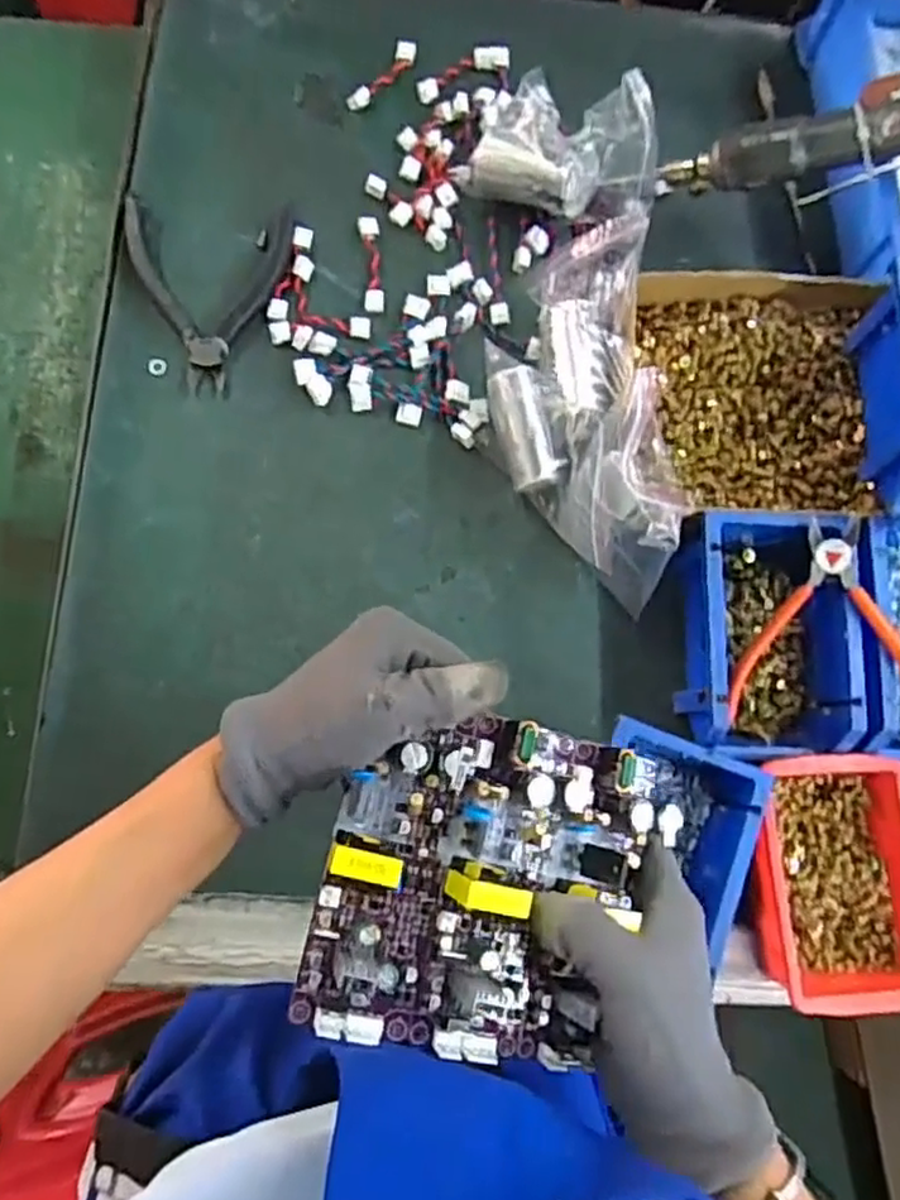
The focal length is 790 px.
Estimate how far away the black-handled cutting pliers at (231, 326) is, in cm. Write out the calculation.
Edges: (131, 192), (222, 394)
Real span across the line of sight ≈ 16.1 cm
Span in the image = √((222 − 131)² + (394 − 192)²) = 222 px
Depth = focal length × real span / span in the image = 790 × 16.1 / 222 = 57.3 cm
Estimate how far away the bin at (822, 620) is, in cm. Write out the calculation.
Edges: (762, 512), (762, 756)
Real span across the line of sight ≈ 16.3 cm
Span in the image = 756 − 512 = 244 px
Depth = focal length × real span / span in the image = 790 × 16.3 / 244 = 52.8 cm
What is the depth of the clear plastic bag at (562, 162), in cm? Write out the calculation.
Edges: (457, 171), (655, 171)
Real span across the line of sight ≈ 14.6 cm
Span in the image = 655 − 457 = 198 px
Depth = focal length × real span / span in the image = 790 × 14.6 / 198 = 58.3 cm
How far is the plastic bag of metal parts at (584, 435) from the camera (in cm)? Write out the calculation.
Edges: (582, 233), (632, 616)
Real span across the line of sight ≈ 25.4 cm
Span in the image = √((632 − 582)² + (616 − 233)²) = 386 px
Depth = focal length × real span / span in the image = 790 × 25.4 / 386 = 52.0 cm
